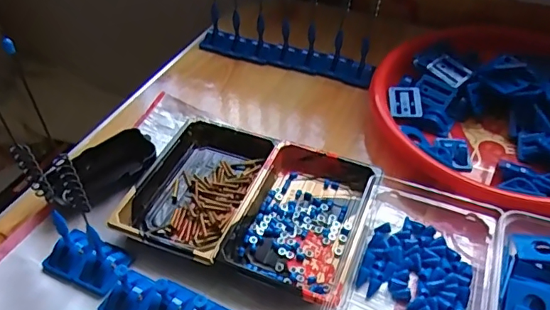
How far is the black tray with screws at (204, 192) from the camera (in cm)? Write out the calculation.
Edges: (228, 126), (156, 248)
Real size ~ 13.9 cm
Size in pixels = sqrt((228 - 156)**2 + (248 - 126)**2) = 142 px
Focal length ~ 500 px
Distance from the camera = focal length * real size / size in pixels = 500 * 13.9 / 142 = 48.9 cm
